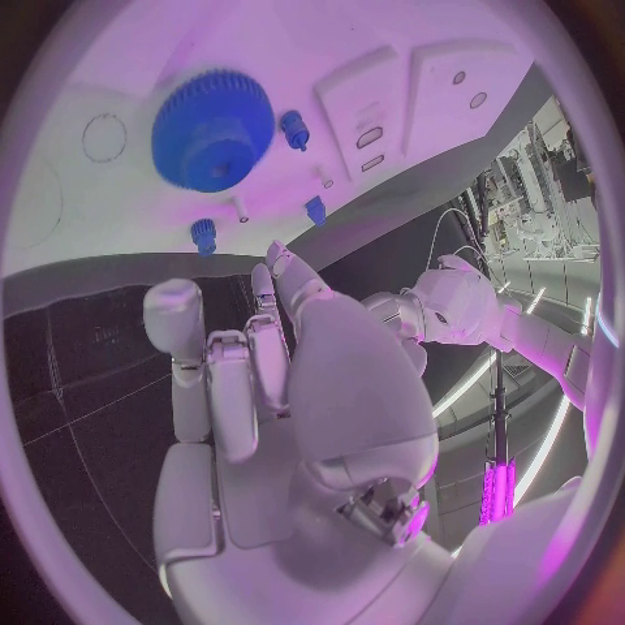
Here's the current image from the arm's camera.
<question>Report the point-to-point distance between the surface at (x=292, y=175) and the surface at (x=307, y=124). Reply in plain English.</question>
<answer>Roughly 0.045 m.</answer>
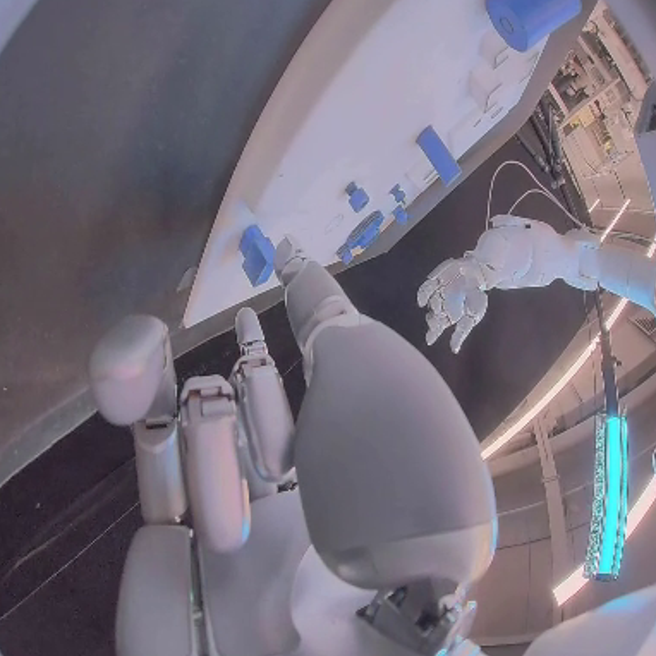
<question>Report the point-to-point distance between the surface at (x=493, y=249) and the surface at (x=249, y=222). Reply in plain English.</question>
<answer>Roughly 0.372 m.</answer>
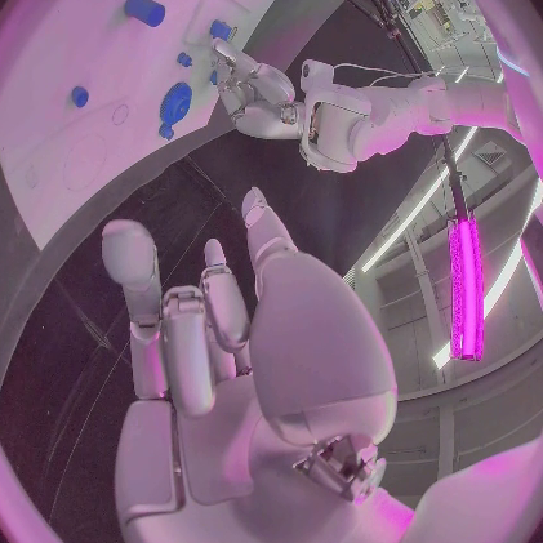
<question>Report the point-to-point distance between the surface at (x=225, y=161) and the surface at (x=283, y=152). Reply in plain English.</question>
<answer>Roughly 0.348 m.</answer>
